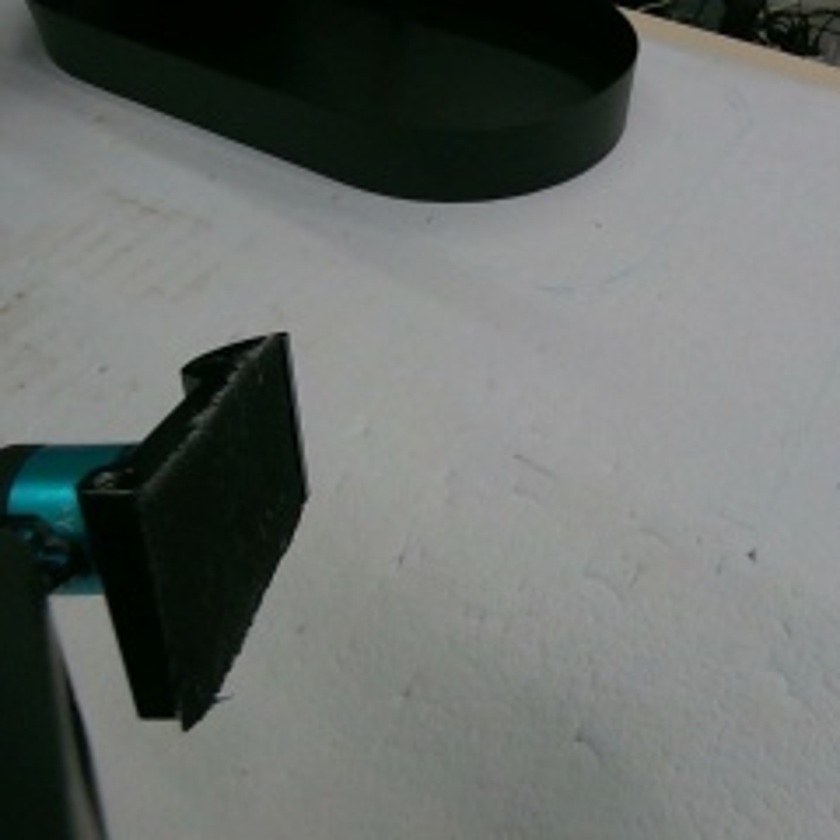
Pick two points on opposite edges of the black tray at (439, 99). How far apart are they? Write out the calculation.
True size: about 20.5 cm
Edges: (134, 99), (628, 99)
Apparent size = 628 - 134 = 494 px
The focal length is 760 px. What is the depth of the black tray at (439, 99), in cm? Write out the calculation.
Distance from the camera = focal length * true size / apparent size = 760 * 20.5 / 494 = 31.5 cm
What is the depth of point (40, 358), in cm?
22.1
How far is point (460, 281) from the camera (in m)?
0.251
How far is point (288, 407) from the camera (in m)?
0.108
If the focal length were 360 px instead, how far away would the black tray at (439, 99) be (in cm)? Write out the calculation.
Distance from the camera = focal length * true size / apparent size = 360 * 20.5 / 494 = 14.9 cm
